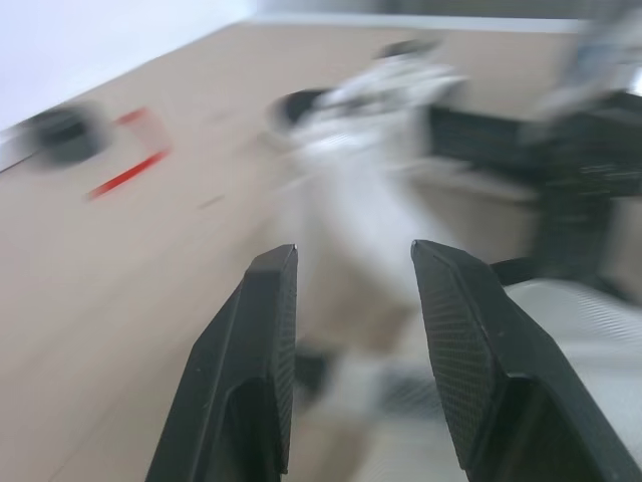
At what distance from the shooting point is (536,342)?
6.1 centimetres

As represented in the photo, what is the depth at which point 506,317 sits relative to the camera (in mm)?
64

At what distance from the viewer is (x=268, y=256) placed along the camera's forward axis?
0.09 m

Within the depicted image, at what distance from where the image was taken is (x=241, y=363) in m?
0.06

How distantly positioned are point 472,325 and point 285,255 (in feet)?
0.13

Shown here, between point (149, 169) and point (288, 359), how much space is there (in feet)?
1.14

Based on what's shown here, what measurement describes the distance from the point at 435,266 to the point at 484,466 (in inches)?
1.46

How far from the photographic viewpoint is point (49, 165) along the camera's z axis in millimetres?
388

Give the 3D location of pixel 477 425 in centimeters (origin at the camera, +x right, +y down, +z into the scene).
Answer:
(2.5, 3.0, 6.3)

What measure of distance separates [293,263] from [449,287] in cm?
3.6

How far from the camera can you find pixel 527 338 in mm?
61

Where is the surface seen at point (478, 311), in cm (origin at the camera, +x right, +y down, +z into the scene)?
(2.5, 1.2, 6.4)

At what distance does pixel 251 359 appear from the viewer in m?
0.06

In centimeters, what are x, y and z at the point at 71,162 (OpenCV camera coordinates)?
(-24.7, -7.4, 38.5)

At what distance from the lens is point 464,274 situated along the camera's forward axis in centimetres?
7.4

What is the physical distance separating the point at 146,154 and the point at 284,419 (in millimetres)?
383

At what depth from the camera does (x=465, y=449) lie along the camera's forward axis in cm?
6.8

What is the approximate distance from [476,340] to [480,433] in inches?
0.59
